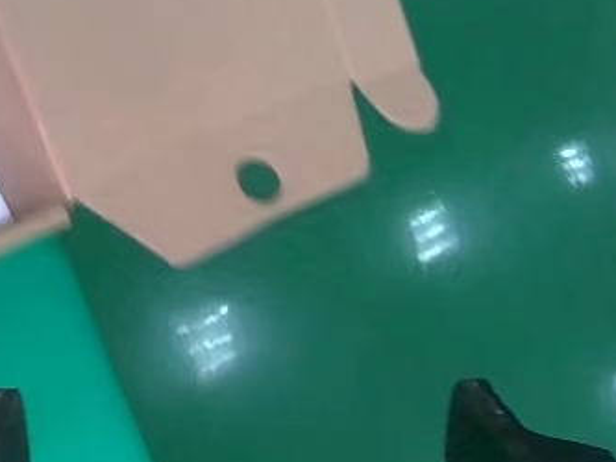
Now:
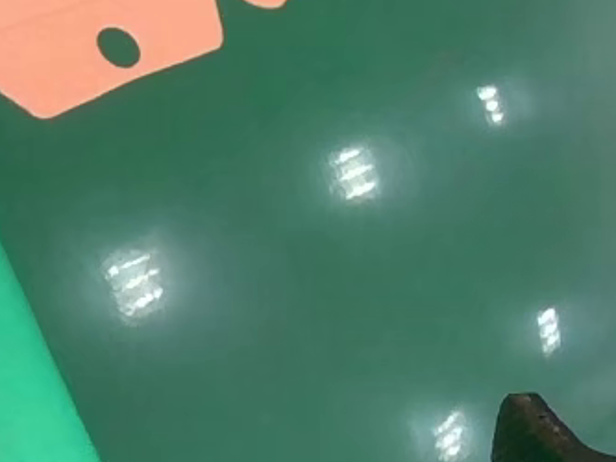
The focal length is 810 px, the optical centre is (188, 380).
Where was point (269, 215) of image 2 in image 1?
[390, 328]
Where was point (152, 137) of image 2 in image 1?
[273, 254]
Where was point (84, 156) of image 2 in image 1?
[205, 280]
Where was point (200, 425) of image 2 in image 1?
out of view
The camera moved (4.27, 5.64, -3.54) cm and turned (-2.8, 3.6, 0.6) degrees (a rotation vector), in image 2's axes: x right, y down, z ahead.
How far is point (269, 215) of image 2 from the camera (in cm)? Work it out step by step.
Match in image 1: (390, 328)
Lens distortion: small
With the camera's turn undone = (390, 328) rotated by (2.8, -3.6, -0.6) degrees = (337, 287)
Disparity in y = 287 − 215 = 72 px
Pixels from centre = 287 − 380 = -93 px
Depth = (focal length × move down − pixels from centre × move ahead) / disparity = (810 × 5.64 − (-93) × (-3.54)) / 72 = (4568.4 − 329.22) / 72 = 4239.18 / 72 = 58.9 cm
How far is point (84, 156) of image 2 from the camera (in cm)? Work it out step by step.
Match in image 1: (205, 280)
Lens distortion: small
With the camera's turn undone = (205, 280) rotated by (2.8, -3.6, -0.6) degrees = (153, 240)
Disparity in y = 240 − 156 = 84 px
Pixels from centre = 240 − 380 = -140 px
Depth = (focal length × move down − pixels from centre × move ahead) / disparity = (810 × 5.64 − (-140) × (-3.54)) / 84 = (4568.4 − 495.6) / 84 = 4072.8 / 84 = 48.5 cm
